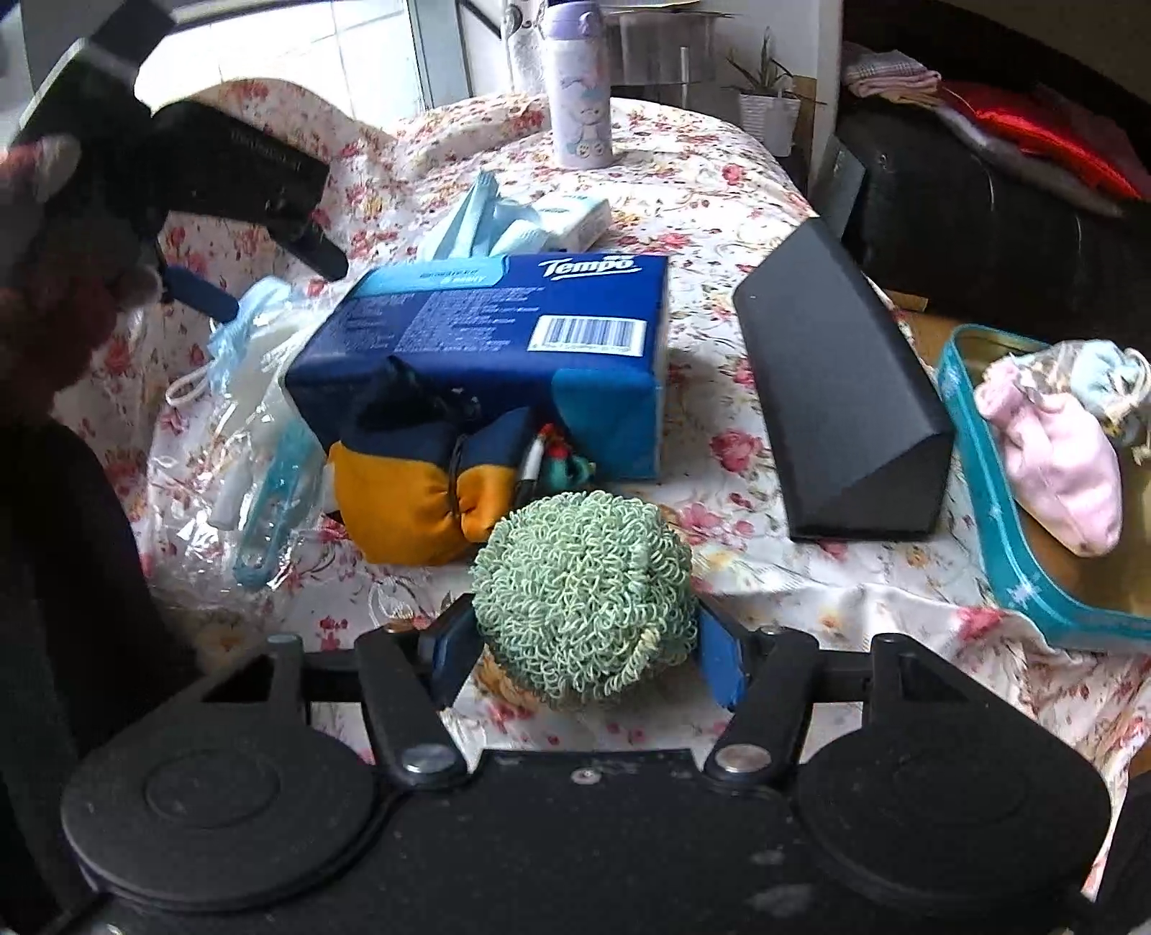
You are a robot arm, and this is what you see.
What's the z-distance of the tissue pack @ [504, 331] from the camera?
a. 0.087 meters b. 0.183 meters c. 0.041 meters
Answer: b
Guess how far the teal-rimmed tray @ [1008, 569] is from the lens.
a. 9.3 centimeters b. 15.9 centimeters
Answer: b
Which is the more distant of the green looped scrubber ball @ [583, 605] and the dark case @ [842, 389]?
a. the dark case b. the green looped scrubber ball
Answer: a
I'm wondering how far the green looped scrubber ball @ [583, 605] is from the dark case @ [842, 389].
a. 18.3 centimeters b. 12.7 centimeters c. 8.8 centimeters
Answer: b
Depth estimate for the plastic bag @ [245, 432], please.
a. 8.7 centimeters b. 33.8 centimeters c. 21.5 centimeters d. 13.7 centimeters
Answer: c
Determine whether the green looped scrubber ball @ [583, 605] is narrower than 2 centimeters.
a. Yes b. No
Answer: b
